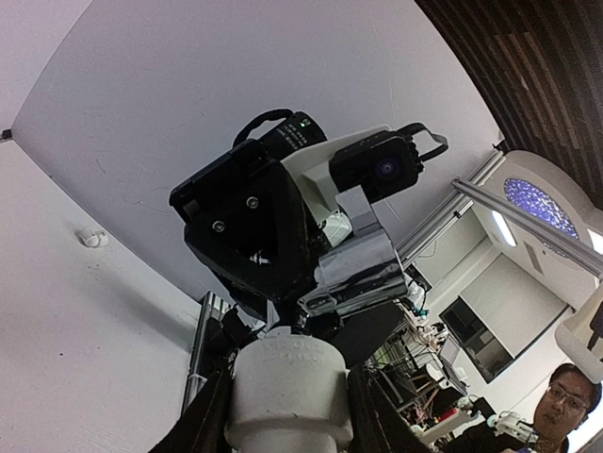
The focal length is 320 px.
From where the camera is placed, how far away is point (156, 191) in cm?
74.9

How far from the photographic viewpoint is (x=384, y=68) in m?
0.691

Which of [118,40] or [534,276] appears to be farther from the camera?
[534,276]

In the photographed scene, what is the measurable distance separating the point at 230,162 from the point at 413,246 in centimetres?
78.7

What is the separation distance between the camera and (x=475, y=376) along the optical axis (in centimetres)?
422.6

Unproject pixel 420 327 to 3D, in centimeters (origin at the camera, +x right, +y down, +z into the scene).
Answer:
(115.9, 97.4, 267.2)

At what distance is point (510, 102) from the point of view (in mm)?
2129

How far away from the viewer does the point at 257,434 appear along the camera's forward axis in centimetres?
7.1

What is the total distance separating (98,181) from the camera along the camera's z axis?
71.7 centimetres

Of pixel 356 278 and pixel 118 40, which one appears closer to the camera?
pixel 356 278

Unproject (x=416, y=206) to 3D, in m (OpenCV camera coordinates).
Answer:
(0.339, -0.041, 0.840)

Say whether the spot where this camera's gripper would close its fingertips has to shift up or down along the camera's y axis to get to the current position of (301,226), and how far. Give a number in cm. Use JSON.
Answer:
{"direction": "up", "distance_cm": 5.0}

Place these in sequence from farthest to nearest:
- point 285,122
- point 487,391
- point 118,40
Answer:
1. point 487,391
2. point 118,40
3. point 285,122

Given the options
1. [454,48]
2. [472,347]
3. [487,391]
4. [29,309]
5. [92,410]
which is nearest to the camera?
[92,410]

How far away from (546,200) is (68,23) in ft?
10.793

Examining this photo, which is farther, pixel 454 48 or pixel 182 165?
pixel 454 48

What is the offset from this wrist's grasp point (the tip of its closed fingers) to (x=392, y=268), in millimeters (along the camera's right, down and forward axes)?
(37, -34, 23)

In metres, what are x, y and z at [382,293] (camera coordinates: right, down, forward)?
(0.034, 0.028, 0.117)

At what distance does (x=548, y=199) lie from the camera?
221.2 cm

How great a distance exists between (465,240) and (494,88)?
3681 mm

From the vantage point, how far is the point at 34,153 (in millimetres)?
653

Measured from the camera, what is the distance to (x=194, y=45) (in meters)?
0.633

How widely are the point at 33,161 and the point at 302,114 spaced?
784mm

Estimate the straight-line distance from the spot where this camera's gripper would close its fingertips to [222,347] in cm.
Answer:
66.2

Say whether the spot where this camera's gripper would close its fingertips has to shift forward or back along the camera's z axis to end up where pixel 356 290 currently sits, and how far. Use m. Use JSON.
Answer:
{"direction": "forward", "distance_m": 0.025}

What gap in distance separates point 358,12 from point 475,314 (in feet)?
18.665

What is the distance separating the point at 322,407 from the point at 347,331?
1505 millimetres
